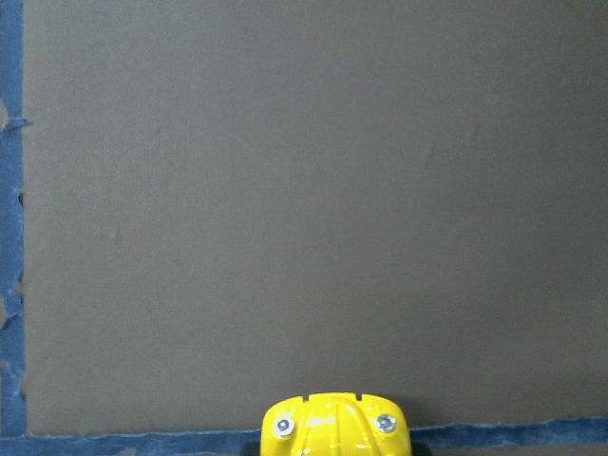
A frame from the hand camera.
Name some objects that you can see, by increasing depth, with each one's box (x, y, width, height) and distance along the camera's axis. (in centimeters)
1. yellow toy car: [260, 392, 151, 64]; 13.3 cm
2. blue masking tape: [0, 417, 608, 39]; 16.5 cm
3. blue masking tape: [0, 0, 26, 437]; 17.1 cm

